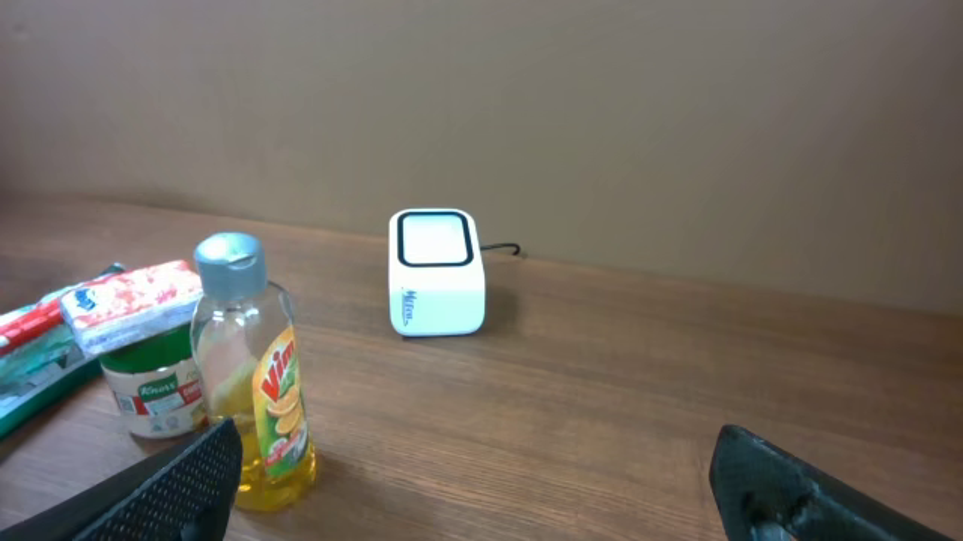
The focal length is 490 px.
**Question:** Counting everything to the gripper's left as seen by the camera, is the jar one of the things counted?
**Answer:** yes

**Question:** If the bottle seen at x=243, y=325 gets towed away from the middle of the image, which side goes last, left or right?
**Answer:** right

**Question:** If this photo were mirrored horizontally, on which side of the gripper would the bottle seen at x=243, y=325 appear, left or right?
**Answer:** right

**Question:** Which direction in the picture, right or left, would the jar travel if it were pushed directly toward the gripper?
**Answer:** right

